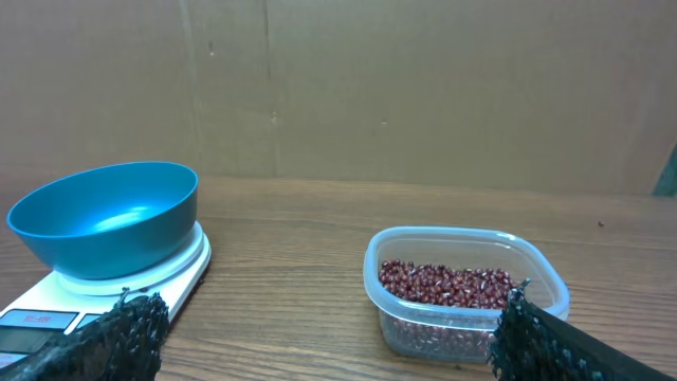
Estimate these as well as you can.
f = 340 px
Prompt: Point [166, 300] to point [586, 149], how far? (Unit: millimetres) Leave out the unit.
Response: 649

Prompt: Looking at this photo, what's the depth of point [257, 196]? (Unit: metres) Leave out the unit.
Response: 0.574

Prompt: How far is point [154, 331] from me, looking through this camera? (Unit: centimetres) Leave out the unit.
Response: 8.9

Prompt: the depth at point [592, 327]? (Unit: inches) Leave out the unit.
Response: 12.8

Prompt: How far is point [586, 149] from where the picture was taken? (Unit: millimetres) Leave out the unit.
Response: 566

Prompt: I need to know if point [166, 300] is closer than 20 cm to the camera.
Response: no

